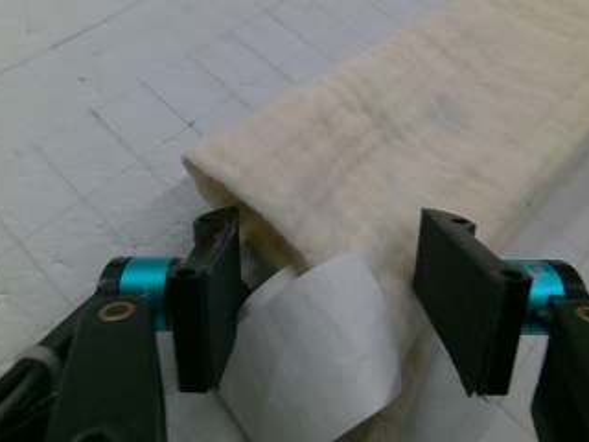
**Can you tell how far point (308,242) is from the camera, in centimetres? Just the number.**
8.9

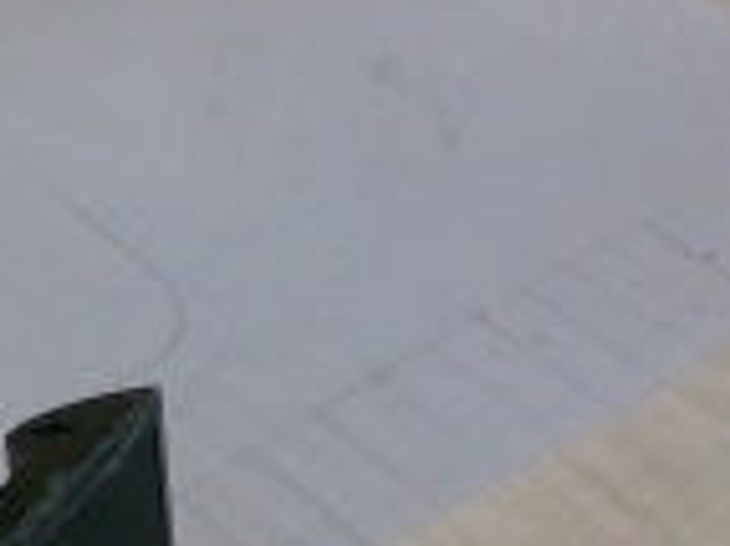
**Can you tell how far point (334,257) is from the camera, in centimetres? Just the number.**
30.1

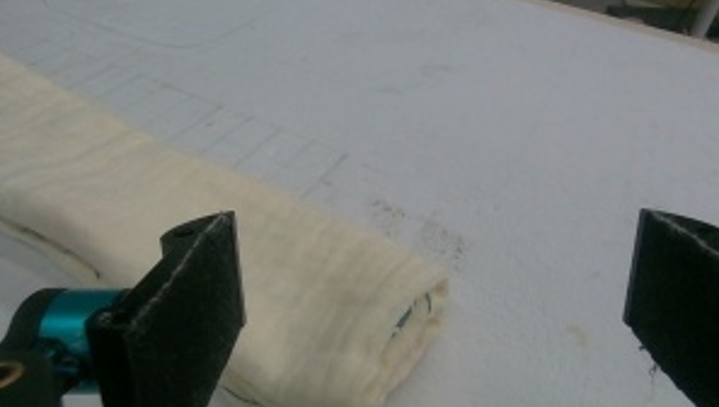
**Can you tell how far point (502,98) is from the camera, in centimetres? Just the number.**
31.3

